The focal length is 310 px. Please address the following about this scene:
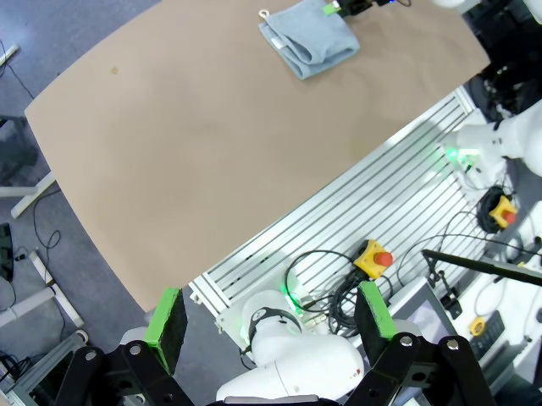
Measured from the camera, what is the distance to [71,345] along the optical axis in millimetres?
1325

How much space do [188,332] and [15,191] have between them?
1.189 meters

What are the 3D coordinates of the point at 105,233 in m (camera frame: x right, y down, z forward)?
(-0.362, 0.053, 0.615)

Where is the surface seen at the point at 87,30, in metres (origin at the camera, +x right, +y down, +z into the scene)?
(-1.075, -1.064, 1.374)

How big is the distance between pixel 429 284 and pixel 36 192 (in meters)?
1.866

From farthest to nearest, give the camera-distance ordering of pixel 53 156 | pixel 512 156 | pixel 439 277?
pixel 439 277 → pixel 512 156 → pixel 53 156

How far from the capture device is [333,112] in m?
0.654

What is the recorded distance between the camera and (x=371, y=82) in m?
0.660

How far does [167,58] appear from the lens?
2.003 ft

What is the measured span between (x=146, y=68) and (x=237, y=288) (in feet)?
1.941

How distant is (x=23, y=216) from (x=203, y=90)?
1.529 meters

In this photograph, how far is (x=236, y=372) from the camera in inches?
62.34

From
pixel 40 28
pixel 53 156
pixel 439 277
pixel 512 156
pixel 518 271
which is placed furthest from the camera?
pixel 40 28

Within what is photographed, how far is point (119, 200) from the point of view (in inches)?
24.25

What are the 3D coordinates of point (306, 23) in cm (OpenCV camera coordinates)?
(9.0, -44.5, 63.6)

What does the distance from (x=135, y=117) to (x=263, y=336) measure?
0.536m

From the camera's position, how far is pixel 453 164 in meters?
0.836

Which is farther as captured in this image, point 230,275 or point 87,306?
point 87,306

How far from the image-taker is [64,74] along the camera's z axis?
583 mm

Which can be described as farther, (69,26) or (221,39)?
(69,26)

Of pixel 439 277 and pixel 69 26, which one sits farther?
pixel 69 26

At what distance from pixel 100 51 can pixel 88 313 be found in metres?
1.440

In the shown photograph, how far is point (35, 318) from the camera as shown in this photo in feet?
4.641
